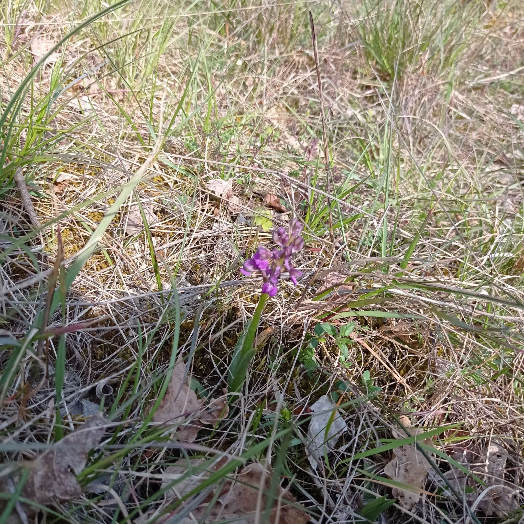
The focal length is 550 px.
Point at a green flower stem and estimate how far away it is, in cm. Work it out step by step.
Pixel: (245, 349)
Edges: (232, 397), (263, 293)
Span in pixels = sqrt((263 - 232)^2 + (397 - 293)^2) = 109 px
Actual span ≈ 6.2 cm
Depth = focal length * actual span / span in pixels = 550 * 6.2 / 109 = 31.3 cm
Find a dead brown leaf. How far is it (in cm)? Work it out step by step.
Pixel: (408, 468)
Edges: (406, 419), (408, 510)
Span in pixels = sqrt((408 - 406)^2 + (510 - 419)^2) = 91 px
Actual span ≈ 5.4 cm
Depth = focal length * actual span / span in pixels = 550 * 5.4 / 91 = 32.6 cm
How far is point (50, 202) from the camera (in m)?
0.374
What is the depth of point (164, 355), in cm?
33.8
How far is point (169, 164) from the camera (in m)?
0.413
